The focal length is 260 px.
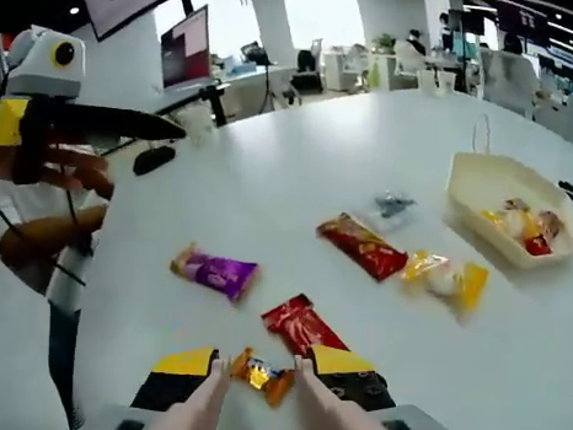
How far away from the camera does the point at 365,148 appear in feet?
1.317

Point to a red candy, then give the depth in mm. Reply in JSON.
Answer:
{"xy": [298, 322], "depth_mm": 168}

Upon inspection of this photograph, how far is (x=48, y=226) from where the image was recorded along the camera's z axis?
1.063ft

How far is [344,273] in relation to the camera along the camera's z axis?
0.686 feet

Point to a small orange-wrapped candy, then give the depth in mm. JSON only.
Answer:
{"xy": [261, 377], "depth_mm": 140}

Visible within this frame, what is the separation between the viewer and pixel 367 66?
3598 mm

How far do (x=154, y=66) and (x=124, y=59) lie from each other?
1.640 ft

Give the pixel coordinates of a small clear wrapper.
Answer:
[392,207]

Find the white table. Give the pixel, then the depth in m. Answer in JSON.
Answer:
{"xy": [271, 188], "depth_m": 0.334}

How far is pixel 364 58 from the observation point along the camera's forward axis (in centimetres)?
360.4

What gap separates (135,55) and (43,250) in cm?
396.1

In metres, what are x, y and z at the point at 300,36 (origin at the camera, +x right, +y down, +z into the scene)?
(0.348, -3.437, 4.147)

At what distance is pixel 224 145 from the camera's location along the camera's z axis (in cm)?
50.1

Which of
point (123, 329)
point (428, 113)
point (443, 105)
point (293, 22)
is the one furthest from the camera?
point (293, 22)

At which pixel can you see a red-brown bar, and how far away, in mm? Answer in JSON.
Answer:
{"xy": [364, 247], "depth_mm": 213}

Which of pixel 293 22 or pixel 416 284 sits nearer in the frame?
pixel 416 284

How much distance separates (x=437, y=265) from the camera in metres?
0.174

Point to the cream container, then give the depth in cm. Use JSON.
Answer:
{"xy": [474, 188], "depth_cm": 27.1}

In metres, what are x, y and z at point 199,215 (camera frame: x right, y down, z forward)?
(-0.106, 0.000, 0.308)

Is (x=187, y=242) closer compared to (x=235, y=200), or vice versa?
(x=187, y=242)

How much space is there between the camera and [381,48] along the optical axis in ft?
10.500

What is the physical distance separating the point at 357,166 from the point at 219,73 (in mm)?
2180

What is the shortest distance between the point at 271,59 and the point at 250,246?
16.277 feet
